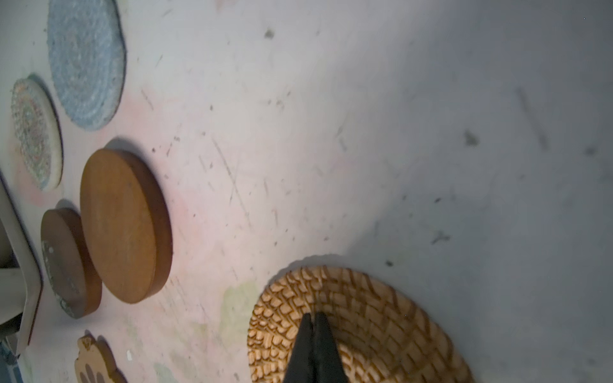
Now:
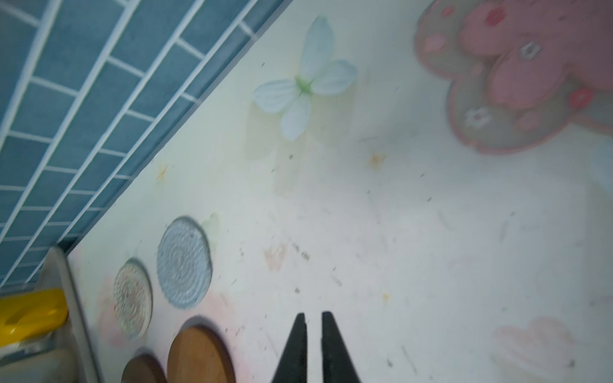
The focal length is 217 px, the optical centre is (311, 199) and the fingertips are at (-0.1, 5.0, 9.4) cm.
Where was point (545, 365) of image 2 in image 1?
out of view
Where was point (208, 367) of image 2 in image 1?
[126, 202]
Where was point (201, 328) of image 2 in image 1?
[114, 150]
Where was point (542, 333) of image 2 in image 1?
out of view
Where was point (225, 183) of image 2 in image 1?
out of view
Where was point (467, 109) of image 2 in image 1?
out of view
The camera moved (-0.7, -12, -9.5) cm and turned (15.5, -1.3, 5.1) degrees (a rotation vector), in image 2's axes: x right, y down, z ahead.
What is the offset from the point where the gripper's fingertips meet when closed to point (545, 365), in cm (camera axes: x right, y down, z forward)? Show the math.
Same point in image 1: out of view, so can't triangulate
Depth by eye ≈ 12.6 cm
Right of the camera ≈ 13.7 cm
Down from the camera ≈ 9.1 cm
Offset = (right, down, depth) - fingertips = (13.7, 9.1, 12.6) - (-0.1, 5.0, 9.4) = (13.8, 4.1, 3.2) cm
Is that point where the fingertips would close? no
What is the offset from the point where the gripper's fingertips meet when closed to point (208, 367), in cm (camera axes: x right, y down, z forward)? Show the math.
Same point in image 1: (126, 202)
Lens distortion: small, but non-square pixels can throw off triangulation
Depth by eye ≈ 24.1 cm
Right of the camera ≈ -11.6 cm
Down from the camera ≈ 17.5 cm
Offset = (right, down, depth) - fingertips = (-11.6, 17.5, 24.1) - (-0.1, 5.0, 9.4) = (-11.5, 12.5, 14.7) cm
Is that point where the fingertips would close? no
